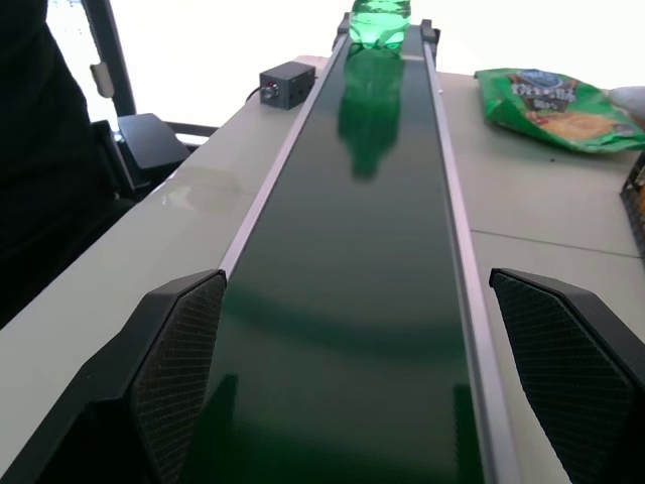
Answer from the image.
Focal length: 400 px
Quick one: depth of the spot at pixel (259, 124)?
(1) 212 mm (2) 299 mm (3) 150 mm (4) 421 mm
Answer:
4
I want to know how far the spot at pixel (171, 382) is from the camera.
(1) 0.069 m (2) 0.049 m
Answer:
1
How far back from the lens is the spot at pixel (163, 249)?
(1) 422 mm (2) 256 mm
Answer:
2
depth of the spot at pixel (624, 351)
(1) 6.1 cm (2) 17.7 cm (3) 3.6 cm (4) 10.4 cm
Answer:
1
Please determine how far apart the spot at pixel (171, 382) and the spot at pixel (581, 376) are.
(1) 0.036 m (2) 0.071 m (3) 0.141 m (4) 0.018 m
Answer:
2
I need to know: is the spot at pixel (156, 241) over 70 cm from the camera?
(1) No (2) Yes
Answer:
1
